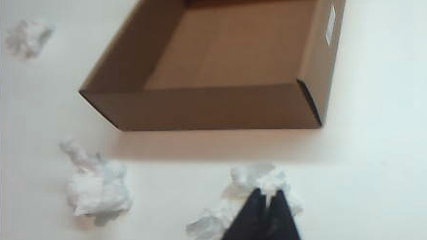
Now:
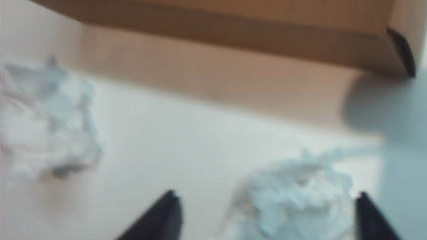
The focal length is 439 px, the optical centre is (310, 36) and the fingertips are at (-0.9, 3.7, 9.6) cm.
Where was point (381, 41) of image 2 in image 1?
[294, 88]
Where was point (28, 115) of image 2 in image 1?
[90, 175]
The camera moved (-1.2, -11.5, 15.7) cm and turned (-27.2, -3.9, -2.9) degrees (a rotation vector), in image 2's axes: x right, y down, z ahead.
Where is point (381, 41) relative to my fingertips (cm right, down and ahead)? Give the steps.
Match in image 1: (294, 88)
Lens distortion: small
With the camera's turn undone = (294, 88) rotated by (27.2, 3.9, 2.9) degrees = (327, -128)
Shift in y = -128 − 41 = -169 px
Pixels from centre = -128 − 36 = -164 px
Depth = (focal length × move down − pixels from centre × move ahead) ÷ shift = (439 × (-11.5) − (-164) × 15.7) ÷ (-169) = (-5048.5 − (-2574.8)) ÷ (-169) = -2473.7 ÷ (-169) = 14.6 cm
Right of the camera = (x − centre x) × depth ÷ focal length = (381 − 310) × 14.6 ÷ 439 = 2.4 cm
Down from the camera = (y − centre y) × depth ÷ focal length = (41 − 36) × 14.6 ÷ 439 = 0.2 cm
From the fingertips = (right, down, depth) − fingertips = (2.4, 0.2, 14.6) − (-0.9, 3.7, 9.6) = (3.3, -3.5, 5.0) cm
Is that point where the fingertips would close? no
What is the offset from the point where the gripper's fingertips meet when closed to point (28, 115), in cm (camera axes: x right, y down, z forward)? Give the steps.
Match in image 1: (90, 175)
Lens distortion: small
With the camera's turn undone = (90, 175) rotated by (27.2, 3.9, 2.9) degrees = (131, -49)
Shift in y = -49 − 115 = -164 px
Pixels from centre = -49 − 36 = -85 px
Depth = (focal length × move down − pixels from centre × move ahead) ÷ shift = (439 × (-11.5) − (-85) × 15.7) ÷ (-164) = (-5048.5 − (-1334.5)) ÷ (-164) = -3714 ÷ (-164) = 22.6 cm
Right of the camera = (x − centre x) × depth ÷ focal length = (28 − 310) × 22.6 ÷ 439 = -14.5 cm
Down from the camera = (y − centre y) × depth ÷ focal length = (115 − 36) × 22.6 ÷ 439 = 4.1 cm
From the fingertips = (right, down, depth) − fingertips = (-14.5, 4.1, 22.6) − (-0.9, 3.7, 9.6) = (-13.6, 0.4, 13.0) cm
Is that point where the fingertips would close? no
